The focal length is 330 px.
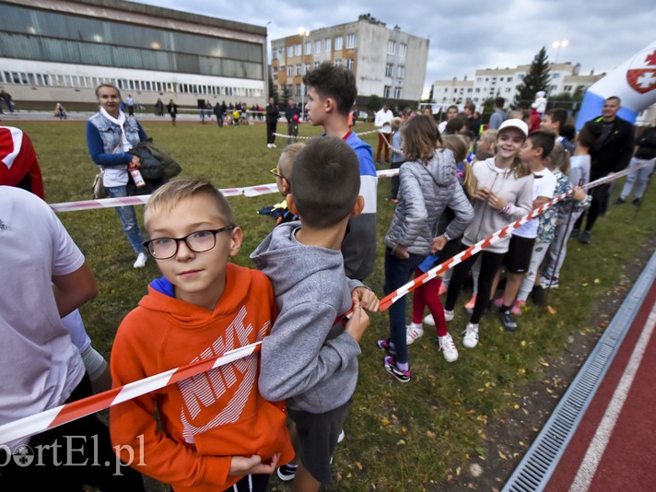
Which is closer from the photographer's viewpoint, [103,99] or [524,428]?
[524,428]

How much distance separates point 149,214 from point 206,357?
22.4 inches

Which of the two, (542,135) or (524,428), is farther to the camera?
(542,135)

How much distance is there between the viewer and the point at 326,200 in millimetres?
1358

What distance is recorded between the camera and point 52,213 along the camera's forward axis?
1318 millimetres

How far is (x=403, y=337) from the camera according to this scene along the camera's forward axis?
9.80 feet

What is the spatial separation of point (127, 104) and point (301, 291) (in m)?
34.8

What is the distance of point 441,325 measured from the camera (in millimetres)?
3353

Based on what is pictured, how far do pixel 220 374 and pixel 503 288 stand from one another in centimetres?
458

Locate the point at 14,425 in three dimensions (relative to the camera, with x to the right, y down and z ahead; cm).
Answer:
(-101, 58, 108)

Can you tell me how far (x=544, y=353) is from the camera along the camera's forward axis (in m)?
3.63

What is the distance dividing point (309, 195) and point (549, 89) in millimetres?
72634

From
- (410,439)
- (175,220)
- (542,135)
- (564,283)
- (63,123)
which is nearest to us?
(175,220)

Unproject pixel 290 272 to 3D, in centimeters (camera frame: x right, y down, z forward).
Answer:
(-15, 11, 131)

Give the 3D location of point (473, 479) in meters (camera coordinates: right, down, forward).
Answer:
(1.07, 1.72, 2.39)

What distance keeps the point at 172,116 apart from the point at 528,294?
1102 inches

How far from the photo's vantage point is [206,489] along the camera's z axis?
1.33 m

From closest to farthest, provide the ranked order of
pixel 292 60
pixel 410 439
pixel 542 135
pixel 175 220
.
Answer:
pixel 175 220 → pixel 410 439 → pixel 542 135 → pixel 292 60

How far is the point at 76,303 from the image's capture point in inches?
61.8

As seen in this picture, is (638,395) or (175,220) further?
(638,395)

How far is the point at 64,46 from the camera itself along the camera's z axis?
4407 centimetres

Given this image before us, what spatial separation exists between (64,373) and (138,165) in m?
3.33

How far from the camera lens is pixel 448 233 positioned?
3011mm
